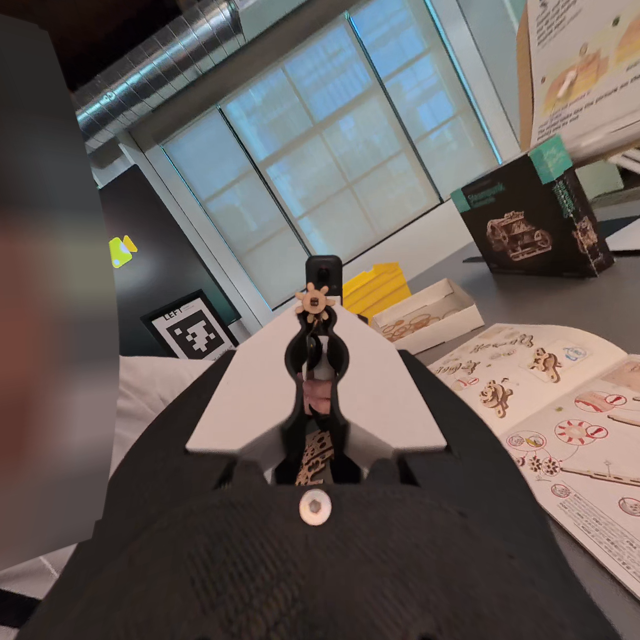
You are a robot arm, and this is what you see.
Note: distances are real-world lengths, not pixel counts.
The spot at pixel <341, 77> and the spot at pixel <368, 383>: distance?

3.64 m.

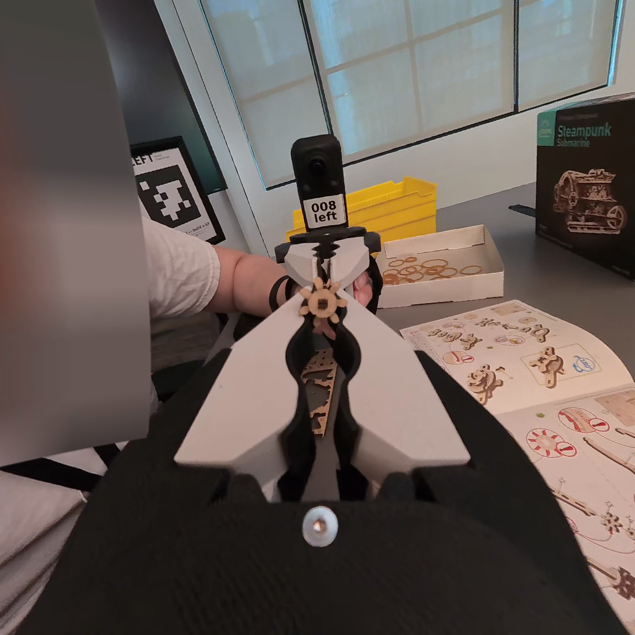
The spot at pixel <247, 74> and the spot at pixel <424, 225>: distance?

2.74 m.

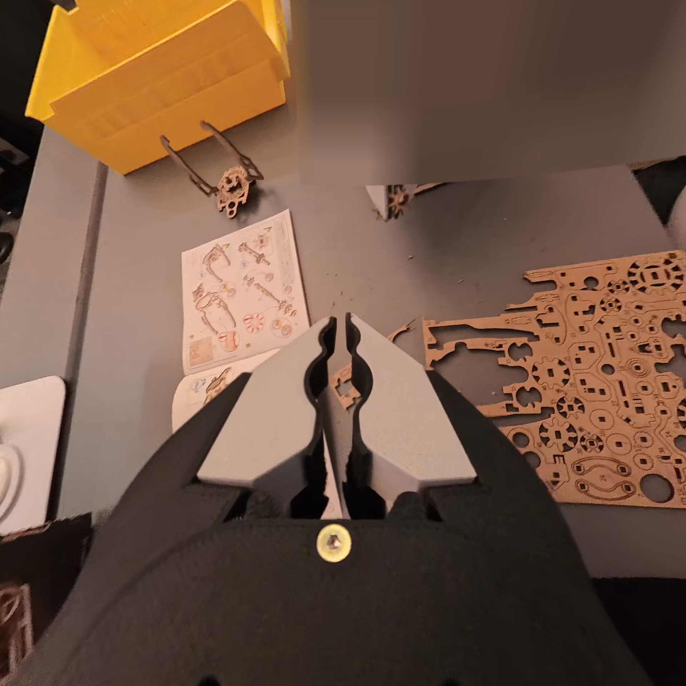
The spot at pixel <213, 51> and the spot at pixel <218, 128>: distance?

0.09 m.

